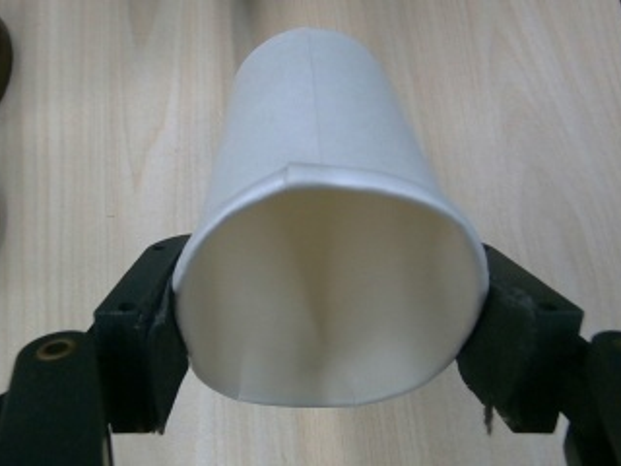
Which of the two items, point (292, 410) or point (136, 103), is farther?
point (136, 103)

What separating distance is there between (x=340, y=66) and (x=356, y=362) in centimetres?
6.4

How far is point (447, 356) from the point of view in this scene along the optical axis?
0.085 m

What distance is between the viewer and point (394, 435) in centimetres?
18.4

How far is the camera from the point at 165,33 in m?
0.236

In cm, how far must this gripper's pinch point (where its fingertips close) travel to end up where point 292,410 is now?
10.3

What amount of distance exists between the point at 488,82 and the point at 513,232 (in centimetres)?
7.8

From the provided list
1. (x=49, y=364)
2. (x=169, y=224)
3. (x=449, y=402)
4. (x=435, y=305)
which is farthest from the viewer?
(x=169, y=224)

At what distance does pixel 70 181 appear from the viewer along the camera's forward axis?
21.8cm

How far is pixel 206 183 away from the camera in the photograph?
21.4cm

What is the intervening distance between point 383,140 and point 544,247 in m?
0.158

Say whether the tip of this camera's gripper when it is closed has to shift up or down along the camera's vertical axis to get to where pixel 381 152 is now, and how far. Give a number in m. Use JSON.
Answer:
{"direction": "up", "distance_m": 0.021}

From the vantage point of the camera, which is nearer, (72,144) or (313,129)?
(313,129)

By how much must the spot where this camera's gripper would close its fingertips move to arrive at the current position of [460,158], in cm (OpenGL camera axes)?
(7.1, 4.4, -9.7)

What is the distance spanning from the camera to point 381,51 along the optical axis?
226 millimetres

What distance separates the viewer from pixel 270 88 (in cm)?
8.8

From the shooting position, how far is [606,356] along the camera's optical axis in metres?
0.064

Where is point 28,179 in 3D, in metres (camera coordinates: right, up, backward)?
(-0.155, 0.029, -0.220)

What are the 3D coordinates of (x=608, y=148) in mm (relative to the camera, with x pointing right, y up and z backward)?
(141, 40, -209)

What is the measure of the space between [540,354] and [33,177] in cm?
24.6

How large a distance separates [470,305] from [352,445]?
132 mm

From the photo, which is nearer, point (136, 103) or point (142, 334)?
point (142, 334)

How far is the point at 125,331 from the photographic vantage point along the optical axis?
0.208 ft

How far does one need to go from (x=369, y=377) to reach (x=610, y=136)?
0.194m

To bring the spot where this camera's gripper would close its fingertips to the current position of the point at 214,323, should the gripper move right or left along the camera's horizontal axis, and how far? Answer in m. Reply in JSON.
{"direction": "left", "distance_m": 0.020}

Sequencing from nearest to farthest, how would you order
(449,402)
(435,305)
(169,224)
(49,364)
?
(49,364), (435,305), (449,402), (169,224)

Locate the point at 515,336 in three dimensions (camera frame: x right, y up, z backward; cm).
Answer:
(3.4, -1.7, -7.2)
